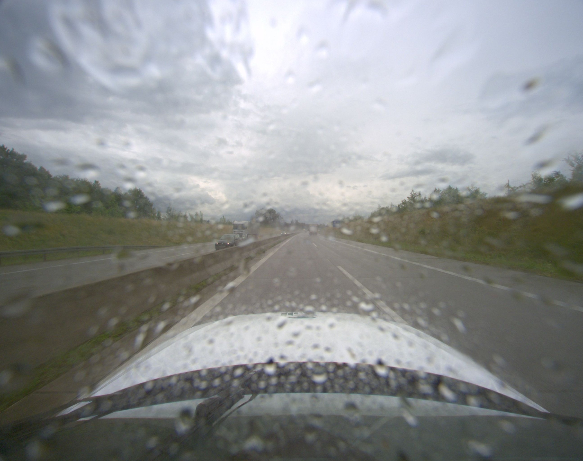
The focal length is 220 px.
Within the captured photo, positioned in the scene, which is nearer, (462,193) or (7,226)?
(7,226)

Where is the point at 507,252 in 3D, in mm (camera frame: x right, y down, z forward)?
(12077, 1311, 12443)

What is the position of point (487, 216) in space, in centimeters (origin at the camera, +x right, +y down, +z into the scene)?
(1581, -103, 1798)

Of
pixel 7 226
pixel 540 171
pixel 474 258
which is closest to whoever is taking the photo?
pixel 474 258

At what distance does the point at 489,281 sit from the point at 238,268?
8.59m

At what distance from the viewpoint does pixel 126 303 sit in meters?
3.82

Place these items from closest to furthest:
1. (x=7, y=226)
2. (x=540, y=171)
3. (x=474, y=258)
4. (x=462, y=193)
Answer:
(x=474, y=258) < (x=7, y=226) < (x=540, y=171) < (x=462, y=193)

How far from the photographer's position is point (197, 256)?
695 cm

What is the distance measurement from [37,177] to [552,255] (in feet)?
259

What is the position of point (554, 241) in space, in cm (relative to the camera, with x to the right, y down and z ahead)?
(1299, 62, 1095)

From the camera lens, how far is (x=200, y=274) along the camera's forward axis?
6.75 metres

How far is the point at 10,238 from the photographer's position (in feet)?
52.0

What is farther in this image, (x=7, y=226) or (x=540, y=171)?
(x=540, y=171)

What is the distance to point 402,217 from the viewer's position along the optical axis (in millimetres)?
35850

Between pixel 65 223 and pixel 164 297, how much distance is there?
2619 centimetres

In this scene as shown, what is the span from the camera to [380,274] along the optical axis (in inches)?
299

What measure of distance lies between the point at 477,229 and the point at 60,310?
22365 mm

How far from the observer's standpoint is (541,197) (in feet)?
49.9

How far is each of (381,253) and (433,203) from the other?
24.7 metres

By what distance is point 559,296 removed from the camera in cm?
480

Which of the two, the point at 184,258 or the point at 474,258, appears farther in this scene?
the point at 474,258

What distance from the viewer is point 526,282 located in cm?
629

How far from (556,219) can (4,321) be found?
20768 mm
